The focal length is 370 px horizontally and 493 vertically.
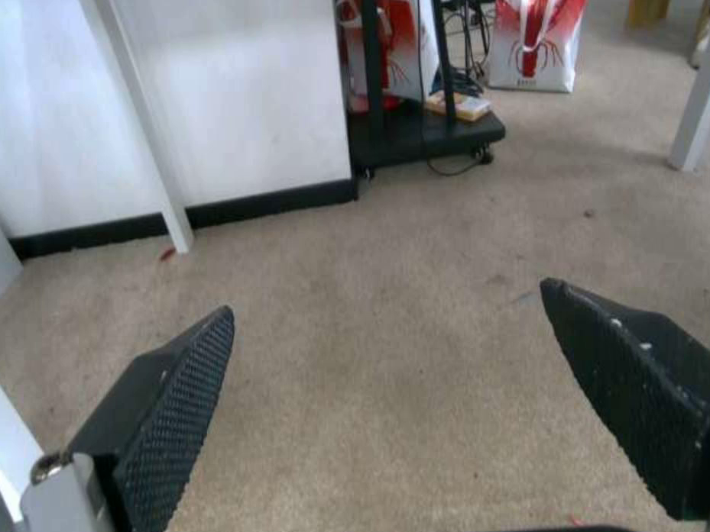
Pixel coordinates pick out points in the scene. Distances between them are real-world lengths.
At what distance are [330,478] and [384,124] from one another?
2.605 feet

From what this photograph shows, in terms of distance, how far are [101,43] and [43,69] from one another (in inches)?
8.82

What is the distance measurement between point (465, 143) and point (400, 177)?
182 mm

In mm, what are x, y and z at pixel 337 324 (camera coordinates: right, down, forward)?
(-29, 80, 674)

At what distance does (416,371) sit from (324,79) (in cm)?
53.3

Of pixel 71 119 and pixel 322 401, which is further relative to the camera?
pixel 71 119

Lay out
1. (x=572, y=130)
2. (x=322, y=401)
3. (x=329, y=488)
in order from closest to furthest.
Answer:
1. (x=329, y=488)
2. (x=322, y=401)
3. (x=572, y=130)

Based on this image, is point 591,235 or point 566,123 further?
point 566,123

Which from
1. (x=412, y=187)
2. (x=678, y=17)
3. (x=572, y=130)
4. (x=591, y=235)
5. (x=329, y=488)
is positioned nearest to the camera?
(x=329, y=488)

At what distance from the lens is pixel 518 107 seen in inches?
49.73

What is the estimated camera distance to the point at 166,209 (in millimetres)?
852

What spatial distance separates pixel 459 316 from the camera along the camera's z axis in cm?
64.7

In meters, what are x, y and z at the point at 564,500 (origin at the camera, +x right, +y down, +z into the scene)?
(0.242, 0.202, 0.417)

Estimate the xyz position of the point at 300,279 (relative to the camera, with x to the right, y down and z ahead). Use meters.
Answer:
(-0.109, 0.023, 0.774)

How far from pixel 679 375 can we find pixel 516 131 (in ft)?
3.916

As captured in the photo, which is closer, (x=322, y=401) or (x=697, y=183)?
(x=322, y=401)

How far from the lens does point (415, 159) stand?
3.278 ft

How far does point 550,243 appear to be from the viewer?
75.3cm

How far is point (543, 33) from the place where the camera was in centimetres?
123.9

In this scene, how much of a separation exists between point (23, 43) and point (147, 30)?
260 millimetres

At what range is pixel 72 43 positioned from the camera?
77.2 centimetres

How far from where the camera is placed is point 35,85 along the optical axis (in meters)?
0.802

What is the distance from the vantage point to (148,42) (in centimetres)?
77.7
